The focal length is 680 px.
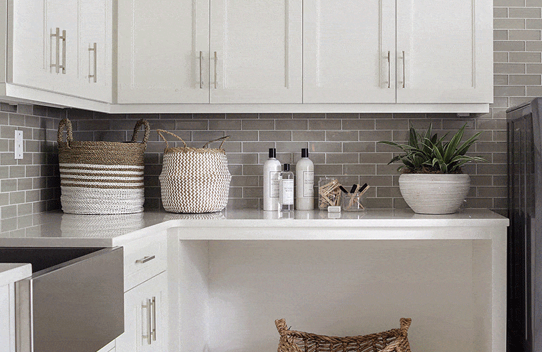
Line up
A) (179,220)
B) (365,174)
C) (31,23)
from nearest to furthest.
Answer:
(31,23)
(179,220)
(365,174)

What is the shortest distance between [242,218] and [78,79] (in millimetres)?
795

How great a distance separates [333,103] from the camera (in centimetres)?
281

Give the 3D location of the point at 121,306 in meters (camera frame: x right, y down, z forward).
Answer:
(-0.42, 0.37, 2.00)

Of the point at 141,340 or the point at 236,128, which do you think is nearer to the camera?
the point at 141,340

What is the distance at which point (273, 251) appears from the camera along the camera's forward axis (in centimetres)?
314

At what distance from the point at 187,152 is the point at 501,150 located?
1409mm

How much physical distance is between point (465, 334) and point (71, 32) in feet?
6.88

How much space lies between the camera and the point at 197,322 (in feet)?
9.64

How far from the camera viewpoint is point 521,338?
257 centimetres

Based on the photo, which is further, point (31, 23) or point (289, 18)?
point (289, 18)

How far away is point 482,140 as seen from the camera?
304cm

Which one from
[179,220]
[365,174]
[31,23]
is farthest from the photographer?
[365,174]

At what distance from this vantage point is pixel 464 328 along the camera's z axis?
306 cm

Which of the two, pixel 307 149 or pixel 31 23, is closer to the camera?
pixel 31 23

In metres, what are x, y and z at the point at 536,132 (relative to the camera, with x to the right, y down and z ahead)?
(0.94, -0.15, 2.34)

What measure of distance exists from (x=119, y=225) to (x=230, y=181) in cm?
74

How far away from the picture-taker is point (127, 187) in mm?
2807

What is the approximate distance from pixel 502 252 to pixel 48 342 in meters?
1.67

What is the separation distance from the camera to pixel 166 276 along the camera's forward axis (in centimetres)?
257

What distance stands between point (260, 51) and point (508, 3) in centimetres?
118

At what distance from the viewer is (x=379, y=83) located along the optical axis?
109 inches

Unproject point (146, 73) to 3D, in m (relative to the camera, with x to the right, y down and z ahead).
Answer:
(-0.51, -0.43, 2.89)
